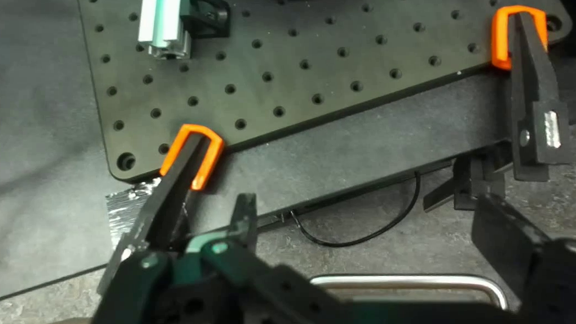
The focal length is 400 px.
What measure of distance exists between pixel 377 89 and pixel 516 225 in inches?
5.33

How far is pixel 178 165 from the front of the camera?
0.228 metres

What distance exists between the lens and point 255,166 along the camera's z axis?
10.13 inches

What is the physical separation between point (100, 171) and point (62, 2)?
0.139 meters

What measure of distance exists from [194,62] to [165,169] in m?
0.076

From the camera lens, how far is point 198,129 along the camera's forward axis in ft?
0.802

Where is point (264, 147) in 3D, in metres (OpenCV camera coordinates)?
(-0.015, -0.009, 0.259)

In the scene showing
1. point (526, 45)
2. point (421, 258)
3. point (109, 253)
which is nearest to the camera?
point (526, 45)

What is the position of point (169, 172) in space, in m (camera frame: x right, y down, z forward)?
(-0.066, 0.006, 0.225)

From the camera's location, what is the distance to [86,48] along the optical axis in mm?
278

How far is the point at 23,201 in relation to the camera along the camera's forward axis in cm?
26.8

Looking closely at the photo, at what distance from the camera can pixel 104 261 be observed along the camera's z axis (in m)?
0.254

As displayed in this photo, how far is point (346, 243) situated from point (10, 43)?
81.6 centimetres

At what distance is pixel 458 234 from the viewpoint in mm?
962

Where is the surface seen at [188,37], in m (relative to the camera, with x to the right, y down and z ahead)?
(-0.066, -0.083, 0.265)

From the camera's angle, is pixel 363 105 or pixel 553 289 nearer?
pixel 553 289

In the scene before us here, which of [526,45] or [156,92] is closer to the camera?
[526,45]

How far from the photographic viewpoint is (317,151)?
0.256 metres

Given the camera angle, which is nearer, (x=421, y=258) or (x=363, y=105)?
(x=363, y=105)

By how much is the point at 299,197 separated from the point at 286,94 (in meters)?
0.065

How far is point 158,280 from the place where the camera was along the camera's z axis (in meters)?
0.101

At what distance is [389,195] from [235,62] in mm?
790

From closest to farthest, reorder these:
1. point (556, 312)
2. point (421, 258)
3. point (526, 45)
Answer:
1. point (556, 312)
2. point (526, 45)
3. point (421, 258)
